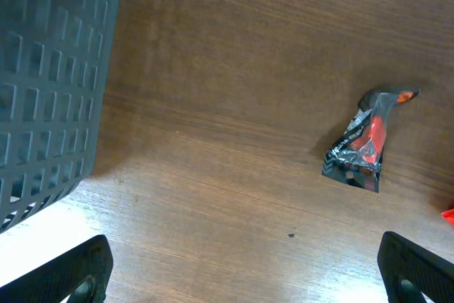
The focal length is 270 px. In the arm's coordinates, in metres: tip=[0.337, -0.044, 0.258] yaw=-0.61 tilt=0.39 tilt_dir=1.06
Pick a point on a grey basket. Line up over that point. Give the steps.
Grey basket: pixel (45, 37)
Where the gripper would land: (255, 164)
Offset right in the picture ≈ -0.174 m
Offset up in the picture ≈ 0.119 m
Picture right, in the arm's axes = (cos(yaw), sin(yaw)) = (cos(-0.61), sin(-0.61)) = (0.820, -0.573)
Picture up, in the arm's axes = (-sin(yaw), cos(yaw)) = (0.573, 0.820)
Move = offset right * picture right + offset up * picture up = -0.174 * (0.820, -0.573) + 0.119 * (0.573, 0.820) = (-0.074, 0.197) m
New position = tip + move = (0.337, -0.044) + (-0.074, 0.197) = (0.263, 0.153) m
Length of the move = sqrt((-0.074)^2 + 0.197^2) = 0.210 m
Lined up already (within 0.02 m)? 0.210 >= 0.02, so no
